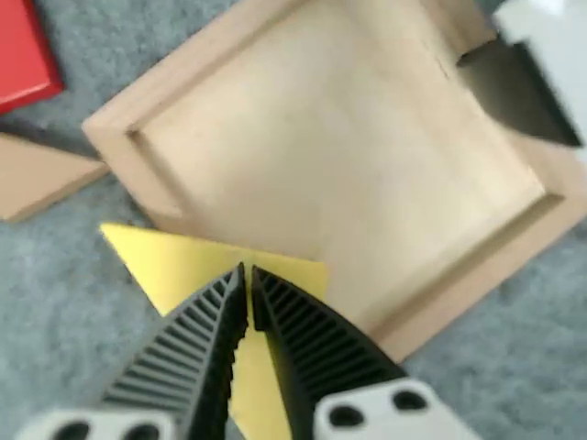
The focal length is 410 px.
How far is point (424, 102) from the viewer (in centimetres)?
13.7

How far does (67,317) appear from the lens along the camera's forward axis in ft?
0.472

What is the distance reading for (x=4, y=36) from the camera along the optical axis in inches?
5.18

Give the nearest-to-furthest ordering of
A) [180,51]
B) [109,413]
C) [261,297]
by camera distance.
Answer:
[109,413] → [261,297] → [180,51]

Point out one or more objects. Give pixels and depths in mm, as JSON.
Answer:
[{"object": "tray", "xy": [110, 127], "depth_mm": 136}]

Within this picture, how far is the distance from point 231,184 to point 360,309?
2.42 inches

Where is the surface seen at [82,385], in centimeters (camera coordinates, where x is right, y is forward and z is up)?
(-7.4, 14.6, -5.7)

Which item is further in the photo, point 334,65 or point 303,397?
point 334,65

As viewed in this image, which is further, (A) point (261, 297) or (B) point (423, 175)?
(B) point (423, 175)

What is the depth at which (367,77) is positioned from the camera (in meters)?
0.137

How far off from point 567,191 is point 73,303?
0.567ft

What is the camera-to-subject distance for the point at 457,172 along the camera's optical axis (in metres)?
0.138

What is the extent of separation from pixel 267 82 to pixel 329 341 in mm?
87

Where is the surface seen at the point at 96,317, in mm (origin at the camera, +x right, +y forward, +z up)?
(-68, 144, -32)

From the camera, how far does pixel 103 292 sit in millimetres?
143

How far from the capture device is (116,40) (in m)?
0.137

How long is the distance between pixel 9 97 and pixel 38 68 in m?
0.013

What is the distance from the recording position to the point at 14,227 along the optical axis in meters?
0.142
